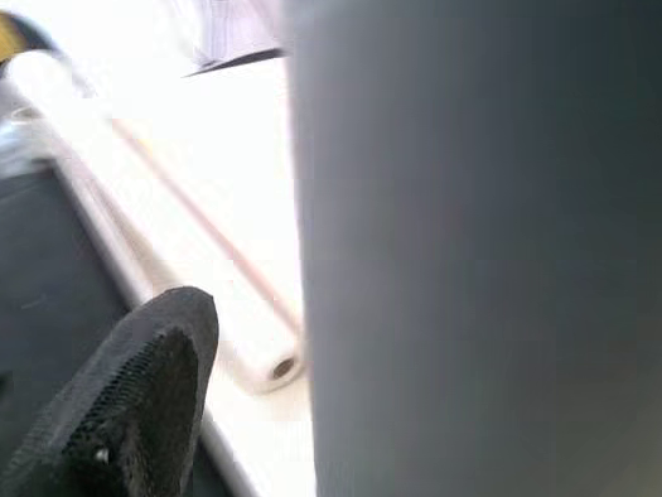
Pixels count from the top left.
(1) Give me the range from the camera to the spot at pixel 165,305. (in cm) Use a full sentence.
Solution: From the lens, the spot at pixel 165,305 is about 8.9cm away.
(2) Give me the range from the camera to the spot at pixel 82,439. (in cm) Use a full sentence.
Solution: From the lens, the spot at pixel 82,439 is about 6.0cm away.
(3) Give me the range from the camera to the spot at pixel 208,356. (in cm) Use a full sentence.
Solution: From the lens, the spot at pixel 208,356 is about 8.8cm away.
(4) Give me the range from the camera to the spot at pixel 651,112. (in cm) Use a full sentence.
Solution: From the lens, the spot at pixel 651,112 is about 11.1cm away.
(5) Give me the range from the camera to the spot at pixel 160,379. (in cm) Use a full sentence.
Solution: From the lens, the spot at pixel 160,379 is about 7.3cm away.
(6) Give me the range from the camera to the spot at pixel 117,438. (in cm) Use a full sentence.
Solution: From the lens, the spot at pixel 117,438 is about 6.2cm away.
